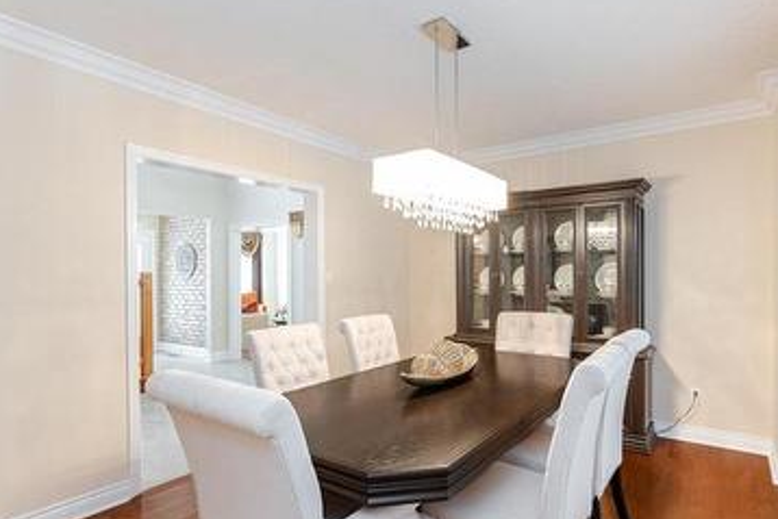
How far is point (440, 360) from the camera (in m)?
2.217
